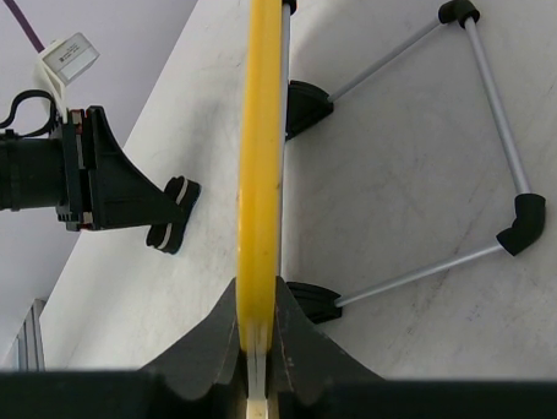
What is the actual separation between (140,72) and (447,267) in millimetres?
644

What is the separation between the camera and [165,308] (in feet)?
1.36

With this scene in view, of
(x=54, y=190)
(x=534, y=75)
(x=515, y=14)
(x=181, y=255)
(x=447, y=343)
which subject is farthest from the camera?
(x=181, y=255)

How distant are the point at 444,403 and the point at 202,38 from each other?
654mm

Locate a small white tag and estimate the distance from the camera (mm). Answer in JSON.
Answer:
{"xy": [70, 55], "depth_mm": 379}

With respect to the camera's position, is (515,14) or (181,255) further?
(181,255)

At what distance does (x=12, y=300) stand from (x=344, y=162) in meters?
0.68

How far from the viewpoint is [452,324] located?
0.21 metres

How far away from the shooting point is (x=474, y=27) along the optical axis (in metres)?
0.27

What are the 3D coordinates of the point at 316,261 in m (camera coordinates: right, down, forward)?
(0.023, 0.032, 0.294)

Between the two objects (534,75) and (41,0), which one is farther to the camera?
(41,0)

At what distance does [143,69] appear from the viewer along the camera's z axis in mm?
746

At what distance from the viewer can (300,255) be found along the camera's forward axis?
30.7 cm

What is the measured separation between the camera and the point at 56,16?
2.198 ft

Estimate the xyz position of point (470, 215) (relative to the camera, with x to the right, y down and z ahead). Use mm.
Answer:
(90, 3, 227)

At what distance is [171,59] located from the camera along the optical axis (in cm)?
70.4

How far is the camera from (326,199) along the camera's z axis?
31.1 cm
